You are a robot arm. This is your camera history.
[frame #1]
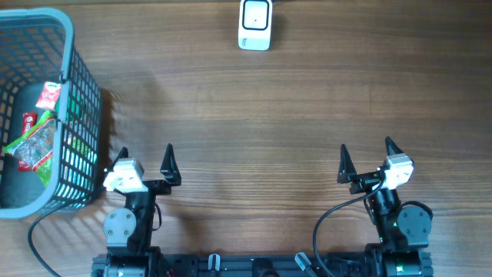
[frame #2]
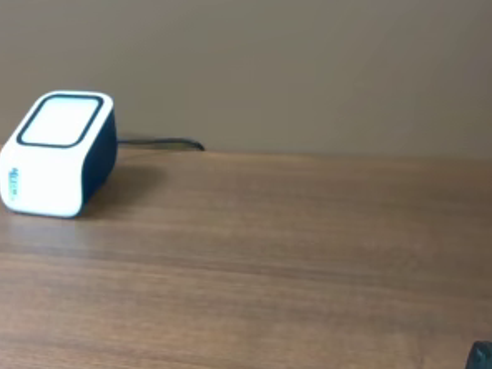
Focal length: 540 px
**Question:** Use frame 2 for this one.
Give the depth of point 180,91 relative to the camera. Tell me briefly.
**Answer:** The distance between the lens and point 180,91 is 0.612 metres.

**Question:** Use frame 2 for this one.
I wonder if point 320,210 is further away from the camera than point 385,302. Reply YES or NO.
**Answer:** YES.

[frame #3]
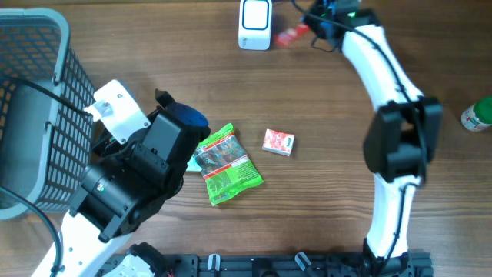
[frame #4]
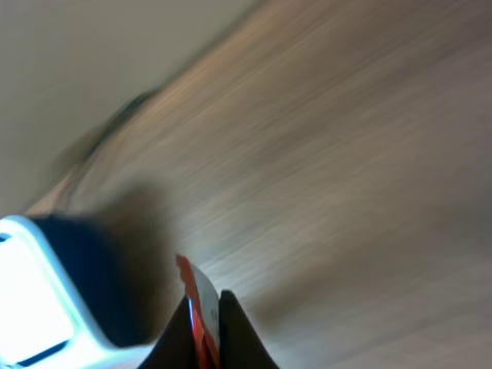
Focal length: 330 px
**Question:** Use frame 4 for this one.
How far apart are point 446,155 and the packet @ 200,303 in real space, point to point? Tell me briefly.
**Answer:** The distance from point 446,155 to the packet @ 200,303 is 0.170 metres.

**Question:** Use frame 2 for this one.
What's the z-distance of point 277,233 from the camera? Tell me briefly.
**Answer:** Point 277,233 lies at roughly 0.478 metres from the camera.

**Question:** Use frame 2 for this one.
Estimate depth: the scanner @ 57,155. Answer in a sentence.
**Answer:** From the look of it, the scanner @ 57,155 is 0.487 metres from the camera.

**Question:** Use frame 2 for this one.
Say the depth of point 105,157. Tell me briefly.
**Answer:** The camera's distance to point 105,157 comes out to 0.535 metres.

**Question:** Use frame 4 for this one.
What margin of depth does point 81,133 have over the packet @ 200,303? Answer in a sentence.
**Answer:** Point 81,133 is more remote from the camera than the packet @ 200,303 by 0.182 metres.

